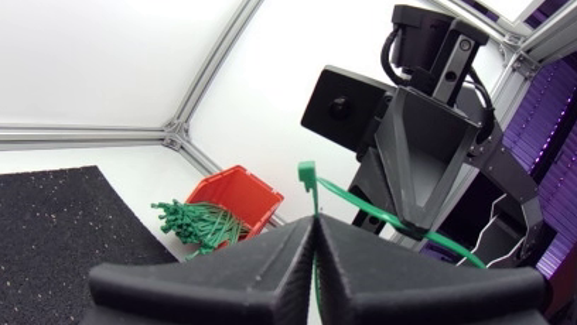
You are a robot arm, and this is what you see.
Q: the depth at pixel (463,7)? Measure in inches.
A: 25.8
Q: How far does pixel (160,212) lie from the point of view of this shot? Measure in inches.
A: 25.2
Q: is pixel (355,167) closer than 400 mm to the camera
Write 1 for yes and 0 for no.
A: 0
